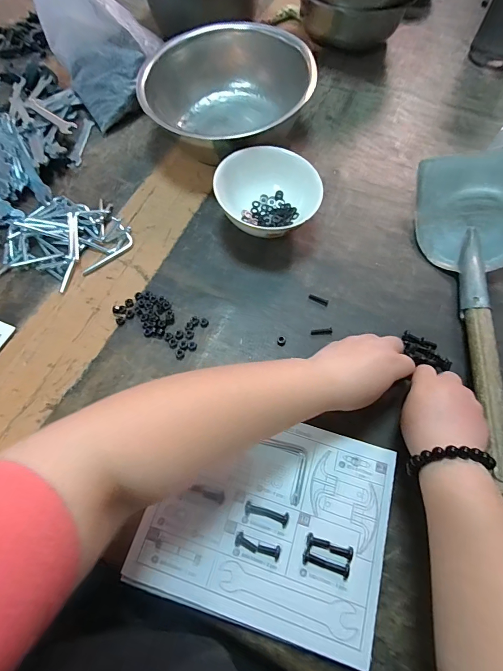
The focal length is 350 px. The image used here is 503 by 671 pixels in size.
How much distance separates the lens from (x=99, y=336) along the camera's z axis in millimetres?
422

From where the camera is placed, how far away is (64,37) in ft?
1.86

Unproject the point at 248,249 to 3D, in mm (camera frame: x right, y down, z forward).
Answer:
(-3, -115, 473)

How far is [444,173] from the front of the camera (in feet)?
1.55

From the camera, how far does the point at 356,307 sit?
0.44 meters

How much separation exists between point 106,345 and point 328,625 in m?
0.35

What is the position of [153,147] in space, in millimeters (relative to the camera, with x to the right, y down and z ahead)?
(-157, -299, 564)

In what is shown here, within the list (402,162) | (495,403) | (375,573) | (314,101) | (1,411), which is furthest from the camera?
(314,101)

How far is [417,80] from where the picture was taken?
64.4cm

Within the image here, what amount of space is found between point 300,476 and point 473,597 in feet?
0.48

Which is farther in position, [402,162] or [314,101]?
[314,101]

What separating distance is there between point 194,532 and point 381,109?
2.263 ft

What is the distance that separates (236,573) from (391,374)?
218 millimetres

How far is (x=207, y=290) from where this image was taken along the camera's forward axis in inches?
17.50

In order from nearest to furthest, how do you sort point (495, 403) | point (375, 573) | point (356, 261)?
point (375, 573) < point (495, 403) < point (356, 261)

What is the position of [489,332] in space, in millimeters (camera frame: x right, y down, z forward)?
(262, -3, 389)

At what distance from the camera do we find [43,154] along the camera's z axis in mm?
526

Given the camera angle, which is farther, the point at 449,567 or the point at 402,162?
the point at 402,162

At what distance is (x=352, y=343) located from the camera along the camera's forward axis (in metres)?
0.34

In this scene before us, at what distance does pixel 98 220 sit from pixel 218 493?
39.4 cm

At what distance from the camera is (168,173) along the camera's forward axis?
540mm

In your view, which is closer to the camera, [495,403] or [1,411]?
[495,403]

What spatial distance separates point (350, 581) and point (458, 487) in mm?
122
